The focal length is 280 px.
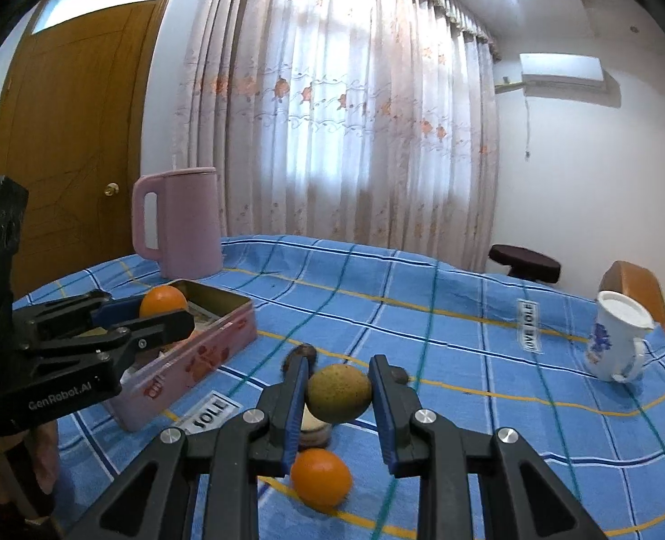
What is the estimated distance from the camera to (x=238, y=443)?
6.1 centimetres

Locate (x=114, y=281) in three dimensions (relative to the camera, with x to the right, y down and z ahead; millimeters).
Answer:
(-440, 12, 433)

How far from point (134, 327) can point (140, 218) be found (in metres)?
0.412

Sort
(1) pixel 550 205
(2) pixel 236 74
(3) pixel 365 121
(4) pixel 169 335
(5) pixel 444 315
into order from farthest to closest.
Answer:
(1) pixel 550 205, (3) pixel 365 121, (2) pixel 236 74, (5) pixel 444 315, (4) pixel 169 335

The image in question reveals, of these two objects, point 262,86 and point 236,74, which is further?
point 262,86

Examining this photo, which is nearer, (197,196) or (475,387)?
(475,387)

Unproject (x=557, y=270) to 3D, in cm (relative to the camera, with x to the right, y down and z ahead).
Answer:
(158.0, -3.4, 148.6)

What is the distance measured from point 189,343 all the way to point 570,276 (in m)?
2.600

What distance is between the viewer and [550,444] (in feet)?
0.480

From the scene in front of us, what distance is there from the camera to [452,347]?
306 mm

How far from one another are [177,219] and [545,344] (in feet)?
2.125

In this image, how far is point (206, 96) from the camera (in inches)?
34.18

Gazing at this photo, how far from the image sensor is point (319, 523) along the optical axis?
11.4 cm

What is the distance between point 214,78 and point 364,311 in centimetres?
109.2

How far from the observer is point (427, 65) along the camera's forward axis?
4.637 feet

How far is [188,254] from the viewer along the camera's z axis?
1.584 feet

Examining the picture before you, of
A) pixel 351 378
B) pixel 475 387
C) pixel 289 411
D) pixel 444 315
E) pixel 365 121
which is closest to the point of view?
pixel 289 411

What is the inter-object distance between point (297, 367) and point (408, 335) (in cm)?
25.7

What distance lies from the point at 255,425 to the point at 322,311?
1.048 feet

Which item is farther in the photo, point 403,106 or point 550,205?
point 550,205

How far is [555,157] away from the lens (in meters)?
1.662

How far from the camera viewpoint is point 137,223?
0.418m

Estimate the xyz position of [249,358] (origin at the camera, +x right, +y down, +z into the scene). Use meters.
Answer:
(-0.090, 0.093, 0.278)
